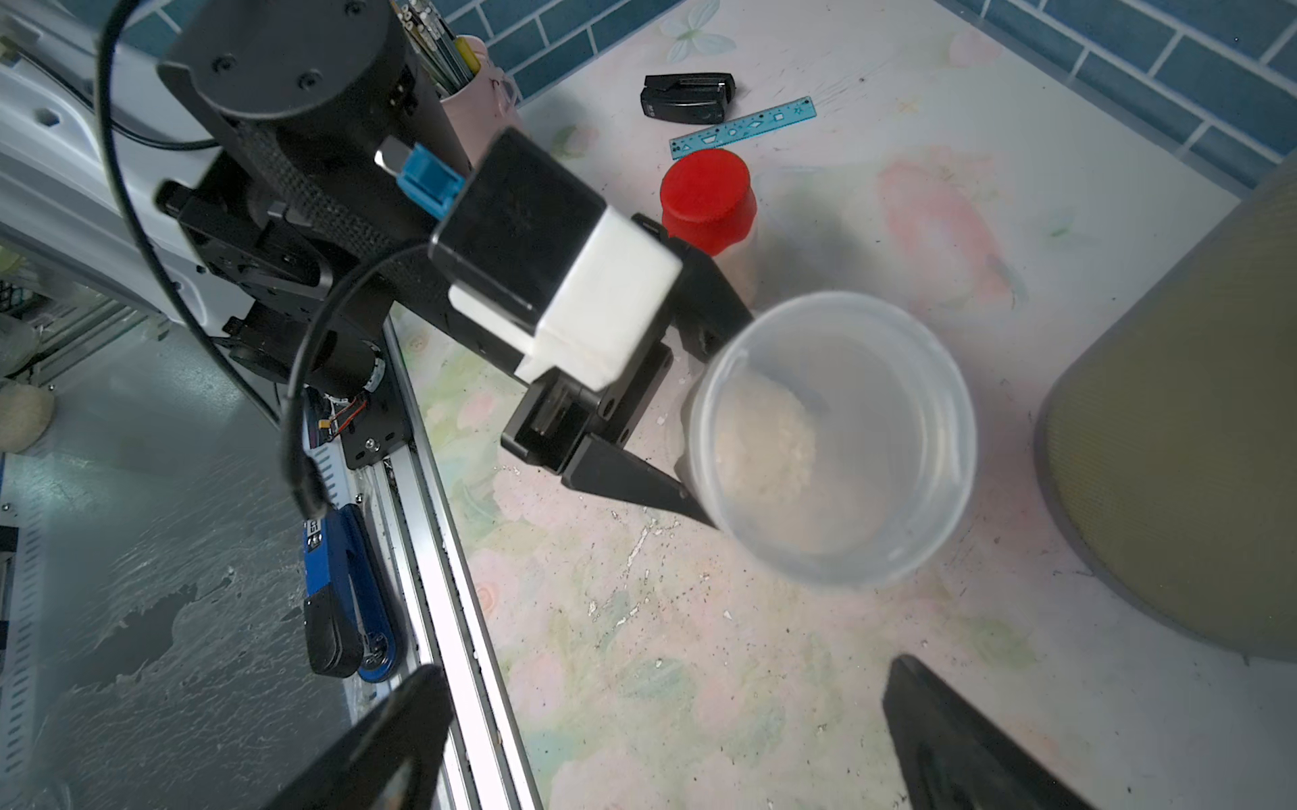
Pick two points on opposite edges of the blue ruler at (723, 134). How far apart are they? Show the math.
Physical size ≈ 16.3 cm
Endpoints: (671, 151), (813, 105)
Size in pixels = √((813 - 671)² + (151 - 105)²) = 149 px
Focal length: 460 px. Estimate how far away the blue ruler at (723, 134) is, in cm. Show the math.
Distance = focal length · physical size / size in pixels = 460 · 16.3 / 149 = 50.3 cm
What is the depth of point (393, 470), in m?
0.457
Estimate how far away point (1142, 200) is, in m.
0.395
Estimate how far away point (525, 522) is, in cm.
41.0
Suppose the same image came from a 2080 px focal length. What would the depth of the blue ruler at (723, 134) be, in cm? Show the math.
Distance = focal length · physical size / size in pixels = 2080 · 16.3 / 149 = 227.5 cm
